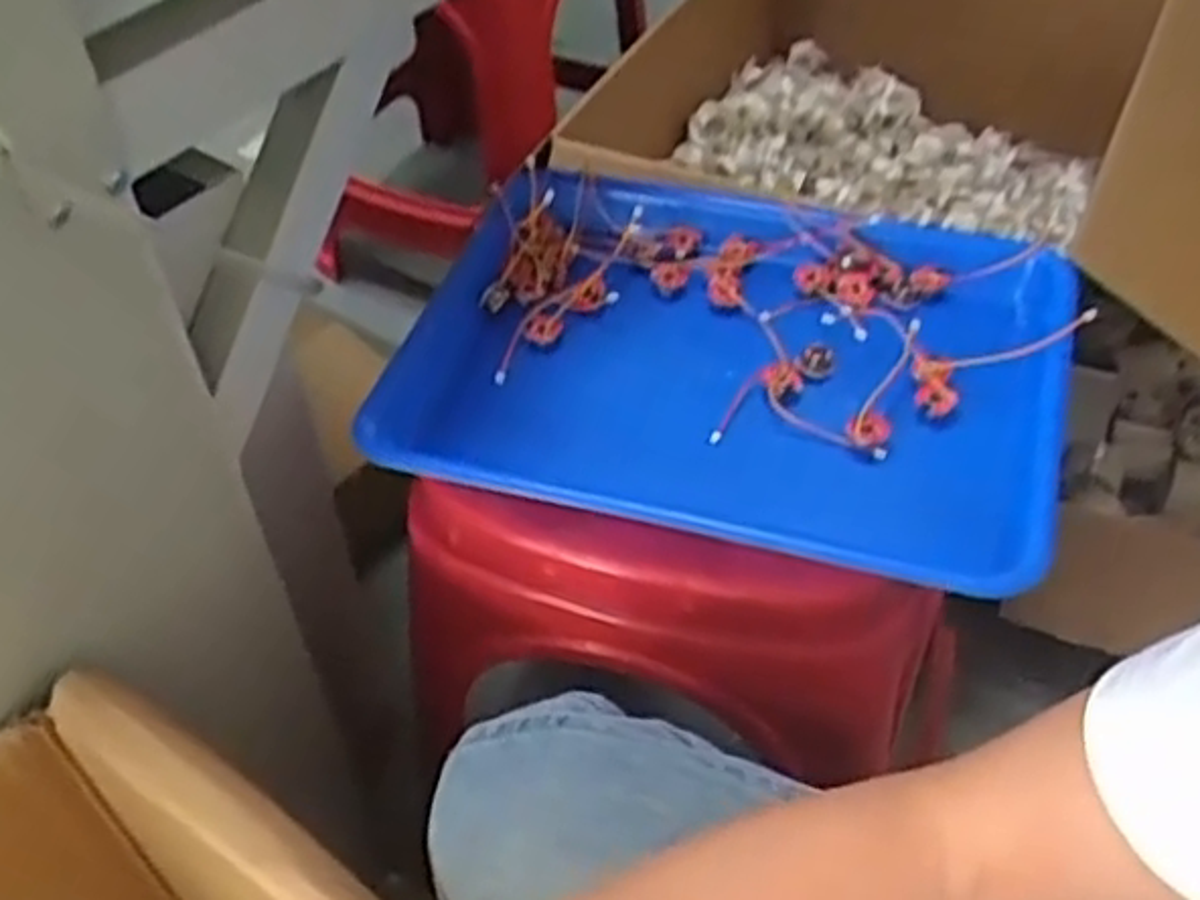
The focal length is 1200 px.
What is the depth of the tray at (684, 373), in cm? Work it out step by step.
Edges: (421, 309), (1064, 450)
True size ≈ 34.4 cm
Size in pixels = √((1064 - 421)² + (450 - 309)²) = 658 px
Depth = focal length · true size / size in pixels = 1200 · 34.4 / 658 = 62.7 cm
